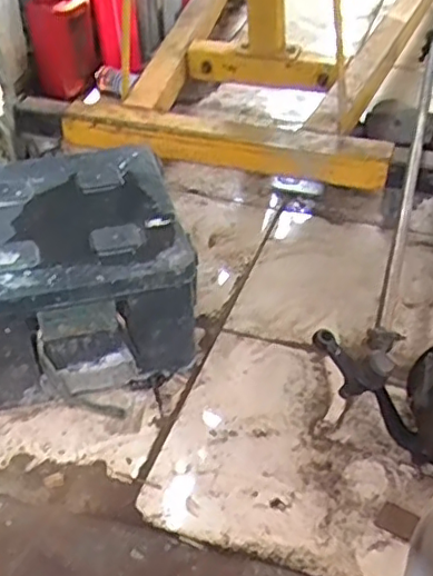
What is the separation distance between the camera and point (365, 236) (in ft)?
4.529

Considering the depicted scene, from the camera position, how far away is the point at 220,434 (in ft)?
3.303

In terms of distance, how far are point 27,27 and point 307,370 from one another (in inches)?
45.50

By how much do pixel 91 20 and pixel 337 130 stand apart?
806 mm

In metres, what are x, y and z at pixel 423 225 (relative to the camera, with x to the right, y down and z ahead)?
(0.423, -0.127, 1.397)

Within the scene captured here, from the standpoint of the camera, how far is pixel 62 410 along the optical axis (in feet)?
3.427

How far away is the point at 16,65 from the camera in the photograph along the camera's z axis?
1752 millimetres

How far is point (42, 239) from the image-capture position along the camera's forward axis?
3.339 feet

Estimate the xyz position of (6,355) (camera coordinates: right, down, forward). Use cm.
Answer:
(-30.8, 9.9, 97.6)

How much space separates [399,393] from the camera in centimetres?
105.6

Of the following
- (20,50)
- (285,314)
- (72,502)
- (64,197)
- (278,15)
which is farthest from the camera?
(20,50)

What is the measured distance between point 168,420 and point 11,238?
0.366 meters

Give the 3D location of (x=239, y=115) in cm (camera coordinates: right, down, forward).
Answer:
(5.9, -43.8, 176.4)

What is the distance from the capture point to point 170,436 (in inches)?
39.75

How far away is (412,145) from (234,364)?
0.514m

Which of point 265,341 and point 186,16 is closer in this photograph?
point 265,341

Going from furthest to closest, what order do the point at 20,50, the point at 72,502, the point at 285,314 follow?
the point at 20,50 > the point at 285,314 > the point at 72,502

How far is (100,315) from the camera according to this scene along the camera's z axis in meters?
0.980

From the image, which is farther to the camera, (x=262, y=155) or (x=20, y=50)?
(x=20, y=50)

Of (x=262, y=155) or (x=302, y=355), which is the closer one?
(x=302, y=355)

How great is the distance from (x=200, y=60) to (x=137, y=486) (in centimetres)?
107.7

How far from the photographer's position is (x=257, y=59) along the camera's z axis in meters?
1.614

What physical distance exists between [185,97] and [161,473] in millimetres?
1092
